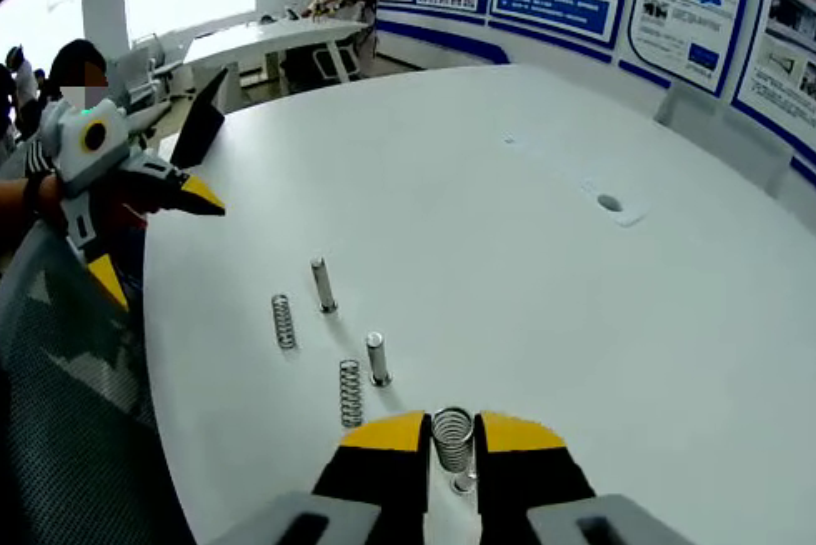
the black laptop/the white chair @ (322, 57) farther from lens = The white chair.
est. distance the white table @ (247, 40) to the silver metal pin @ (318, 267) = 224.7cm.
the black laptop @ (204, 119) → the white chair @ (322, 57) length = 185.9cm.
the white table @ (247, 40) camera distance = 163.9cm.
